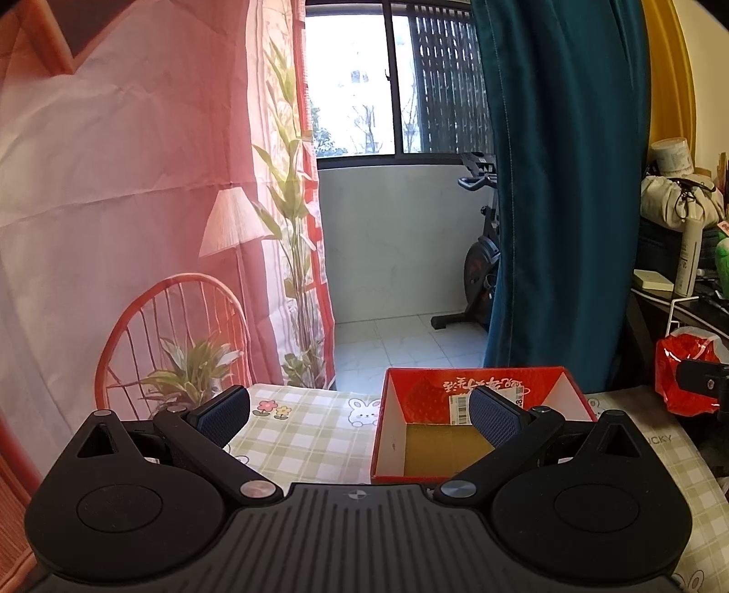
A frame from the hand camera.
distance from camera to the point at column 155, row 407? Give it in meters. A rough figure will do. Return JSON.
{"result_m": 0.45}

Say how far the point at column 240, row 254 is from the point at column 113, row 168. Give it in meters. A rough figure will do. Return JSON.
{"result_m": 0.35}

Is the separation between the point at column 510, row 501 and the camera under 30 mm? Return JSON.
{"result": false}

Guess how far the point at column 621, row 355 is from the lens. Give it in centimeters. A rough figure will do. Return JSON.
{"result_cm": 70}

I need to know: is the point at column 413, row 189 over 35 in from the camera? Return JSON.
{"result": true}

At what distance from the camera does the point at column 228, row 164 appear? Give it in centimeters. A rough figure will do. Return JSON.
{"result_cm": 61}

